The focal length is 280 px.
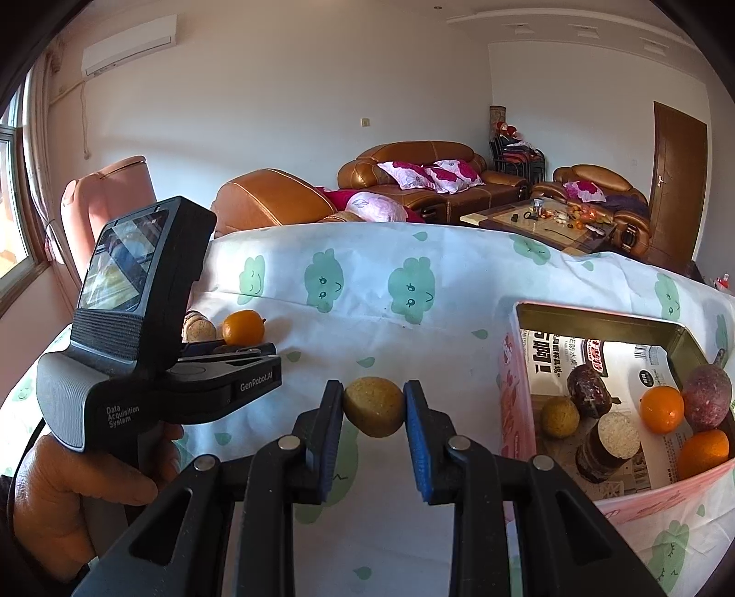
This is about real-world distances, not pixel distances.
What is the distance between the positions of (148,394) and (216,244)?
1.033ft

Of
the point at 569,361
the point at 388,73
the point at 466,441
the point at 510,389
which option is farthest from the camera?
the point at 388,73

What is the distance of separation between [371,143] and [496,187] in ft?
4.609

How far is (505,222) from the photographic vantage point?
4.679 ft

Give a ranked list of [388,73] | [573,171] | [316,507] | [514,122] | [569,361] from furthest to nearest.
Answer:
[514,122] → [573,171] → [388,73] → [569,361] → [316,507]

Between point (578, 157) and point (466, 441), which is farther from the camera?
point (578, 157)

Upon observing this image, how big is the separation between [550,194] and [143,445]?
359.4cm

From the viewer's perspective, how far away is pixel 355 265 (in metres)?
0.270

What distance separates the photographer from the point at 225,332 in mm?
218

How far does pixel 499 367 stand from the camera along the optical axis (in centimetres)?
19.4

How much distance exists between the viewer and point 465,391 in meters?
0.182

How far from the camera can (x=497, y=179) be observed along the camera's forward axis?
2815mm

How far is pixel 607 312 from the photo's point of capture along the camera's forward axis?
0.165 m

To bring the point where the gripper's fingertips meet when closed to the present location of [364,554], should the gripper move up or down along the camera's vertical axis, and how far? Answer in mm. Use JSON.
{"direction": "down", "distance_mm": 78}

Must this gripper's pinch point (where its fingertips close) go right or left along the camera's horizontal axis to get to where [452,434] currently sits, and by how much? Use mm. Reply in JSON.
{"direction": "right", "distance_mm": 26}

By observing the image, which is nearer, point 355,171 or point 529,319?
point 529,319

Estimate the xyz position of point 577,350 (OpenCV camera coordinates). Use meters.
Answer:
(0.169, 0.028, 0.185)

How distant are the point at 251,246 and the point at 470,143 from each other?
4009 millimetres

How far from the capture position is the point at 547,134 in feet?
9.174

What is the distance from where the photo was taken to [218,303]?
30.4 centimetres

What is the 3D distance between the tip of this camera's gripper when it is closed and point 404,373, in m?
0.074

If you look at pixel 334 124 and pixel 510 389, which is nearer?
pixel 510 389

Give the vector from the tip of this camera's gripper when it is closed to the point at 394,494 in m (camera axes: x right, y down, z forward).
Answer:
(0.011, 0.058, -0.001)

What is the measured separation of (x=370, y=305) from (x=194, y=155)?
220.6 cm

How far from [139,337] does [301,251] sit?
0.729 ft

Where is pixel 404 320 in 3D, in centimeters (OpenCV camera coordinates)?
(2.9, 0.3, 25.0)

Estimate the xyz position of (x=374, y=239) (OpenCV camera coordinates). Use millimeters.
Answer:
(4, -76, 269)
